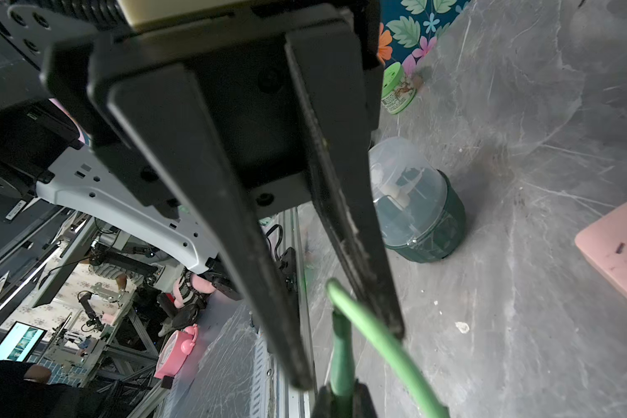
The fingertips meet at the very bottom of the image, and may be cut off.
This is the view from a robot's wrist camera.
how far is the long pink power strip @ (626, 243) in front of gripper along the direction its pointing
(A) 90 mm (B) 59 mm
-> (A) 90 mm
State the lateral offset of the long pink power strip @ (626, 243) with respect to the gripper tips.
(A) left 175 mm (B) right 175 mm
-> (B) right 175 mm
